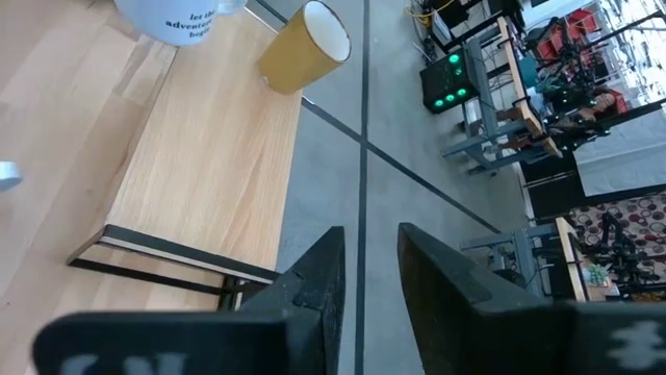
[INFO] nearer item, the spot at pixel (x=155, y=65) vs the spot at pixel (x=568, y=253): spot at pixel (x=155, y=65)
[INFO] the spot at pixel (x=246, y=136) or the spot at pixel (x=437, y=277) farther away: spot at pixel (x=246, y=136)
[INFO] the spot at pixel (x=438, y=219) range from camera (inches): 114
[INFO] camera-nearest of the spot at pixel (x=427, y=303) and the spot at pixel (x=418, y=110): spot at pixel (x=427, y=303)
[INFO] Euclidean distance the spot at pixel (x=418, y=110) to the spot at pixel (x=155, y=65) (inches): 116
